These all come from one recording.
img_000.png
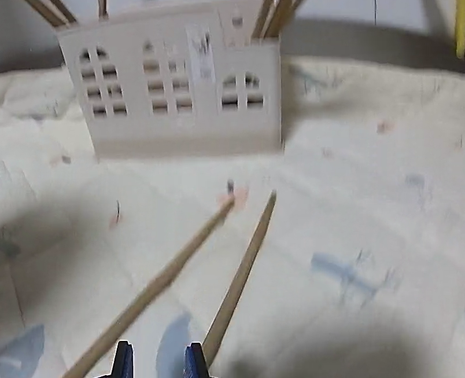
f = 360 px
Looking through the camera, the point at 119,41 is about 10.9 inches away.
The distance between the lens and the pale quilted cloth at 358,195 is 11.0 inches.
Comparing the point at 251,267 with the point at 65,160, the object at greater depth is the point at 65,160.
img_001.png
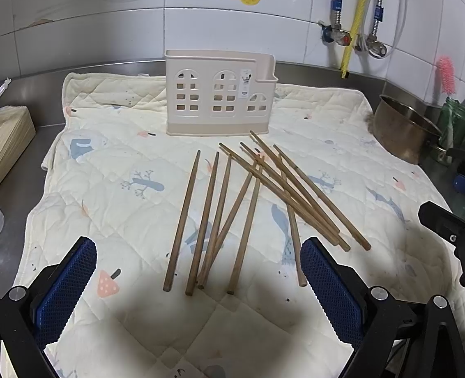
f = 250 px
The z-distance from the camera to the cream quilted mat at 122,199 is 11.8 inches.
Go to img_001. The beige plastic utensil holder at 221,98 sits 15.9 inches from the camera.
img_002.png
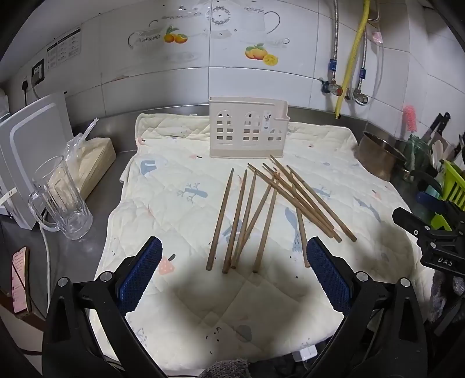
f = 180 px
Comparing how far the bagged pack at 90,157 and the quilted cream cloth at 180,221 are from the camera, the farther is the bagged pack.
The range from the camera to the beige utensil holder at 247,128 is 15.6 inches.
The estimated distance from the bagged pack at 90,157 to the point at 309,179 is 21.1 inches.
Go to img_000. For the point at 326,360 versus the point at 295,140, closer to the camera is the point at 326,360.
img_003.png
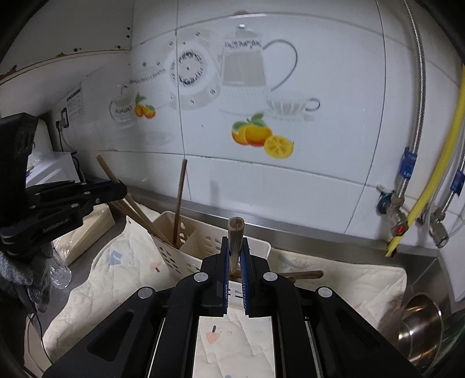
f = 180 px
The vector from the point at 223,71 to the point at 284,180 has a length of 7.9 inches.
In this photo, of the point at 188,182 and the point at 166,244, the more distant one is the point at 188,182.
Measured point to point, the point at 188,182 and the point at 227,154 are 4.5 inches apart.
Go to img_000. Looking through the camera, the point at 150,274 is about 8.5 inches away.
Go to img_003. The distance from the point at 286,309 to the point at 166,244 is 9.2 inches.
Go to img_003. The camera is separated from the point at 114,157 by 16.8 inches.
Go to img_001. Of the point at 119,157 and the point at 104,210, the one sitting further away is the point at 119,157.
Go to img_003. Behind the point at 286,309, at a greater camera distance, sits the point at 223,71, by 6.6 inches.
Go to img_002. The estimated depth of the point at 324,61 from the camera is 16.7 inches.
